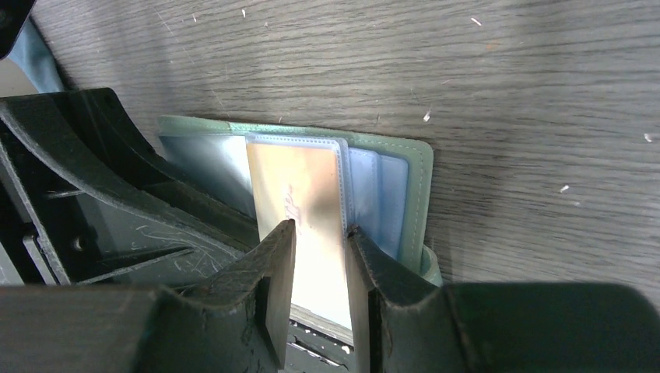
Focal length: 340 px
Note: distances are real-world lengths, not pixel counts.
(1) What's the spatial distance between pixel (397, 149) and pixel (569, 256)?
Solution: ~7cm
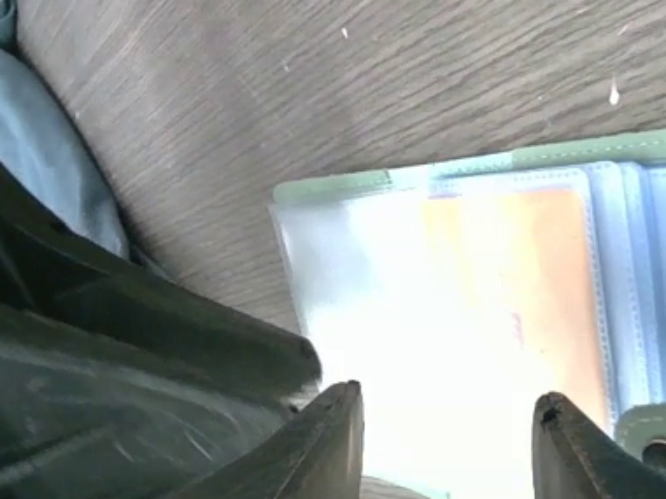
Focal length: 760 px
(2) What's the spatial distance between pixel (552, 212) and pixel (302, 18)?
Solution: ~11cm
